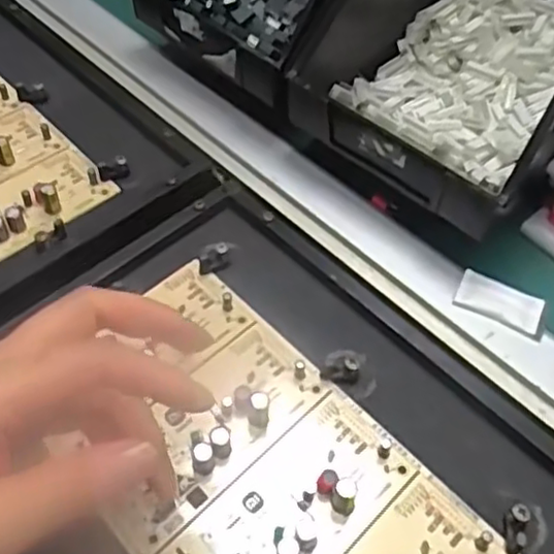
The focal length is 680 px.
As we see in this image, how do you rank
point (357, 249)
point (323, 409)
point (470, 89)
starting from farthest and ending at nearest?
1. point (470, 89)
2. point (357, 249)
3. point (323, 409)

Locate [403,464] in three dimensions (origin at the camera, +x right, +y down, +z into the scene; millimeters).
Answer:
(61, 89, 339)

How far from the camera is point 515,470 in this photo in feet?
1.119

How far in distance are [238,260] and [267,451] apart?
0.383 ft

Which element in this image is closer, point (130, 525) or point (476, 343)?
point (130, 525)

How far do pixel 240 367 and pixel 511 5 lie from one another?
1.074 feet

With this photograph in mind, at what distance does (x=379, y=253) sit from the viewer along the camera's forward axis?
1.333ft

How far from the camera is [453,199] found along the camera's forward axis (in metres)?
0.371

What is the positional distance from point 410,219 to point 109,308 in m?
0.218

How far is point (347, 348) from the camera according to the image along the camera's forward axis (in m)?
0.373

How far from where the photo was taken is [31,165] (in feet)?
1.433

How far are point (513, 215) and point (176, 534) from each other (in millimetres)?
264

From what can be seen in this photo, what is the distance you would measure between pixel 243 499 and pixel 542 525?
13.6cm

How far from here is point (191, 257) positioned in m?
0.407

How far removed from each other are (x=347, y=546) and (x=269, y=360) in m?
0.097

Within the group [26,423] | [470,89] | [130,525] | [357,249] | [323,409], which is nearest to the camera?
[26,423]

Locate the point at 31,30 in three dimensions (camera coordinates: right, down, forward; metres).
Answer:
(-0.191, -0.191, 0.510)

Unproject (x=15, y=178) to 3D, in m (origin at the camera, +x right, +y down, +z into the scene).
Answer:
(-0.167, -0.063, 0.428)

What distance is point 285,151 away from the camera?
0.452 m

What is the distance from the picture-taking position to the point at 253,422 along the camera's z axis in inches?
13.55

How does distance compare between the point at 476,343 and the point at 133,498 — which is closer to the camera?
the point at 133,498

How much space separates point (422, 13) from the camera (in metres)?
0.475

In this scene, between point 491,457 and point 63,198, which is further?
point 63,198
